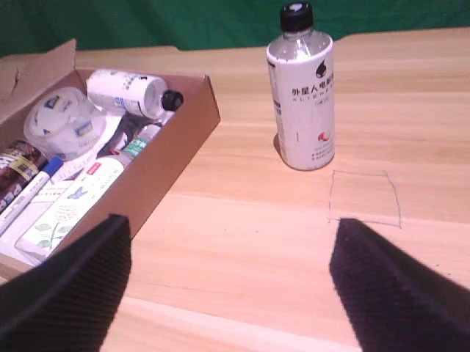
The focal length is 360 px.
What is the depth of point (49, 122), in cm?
56.1
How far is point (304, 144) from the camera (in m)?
0.406
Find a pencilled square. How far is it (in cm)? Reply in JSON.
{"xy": [364, 196], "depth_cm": 39.3}
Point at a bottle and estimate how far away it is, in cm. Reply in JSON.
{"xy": [301, 87], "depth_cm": 35.5}
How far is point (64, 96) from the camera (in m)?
0.553
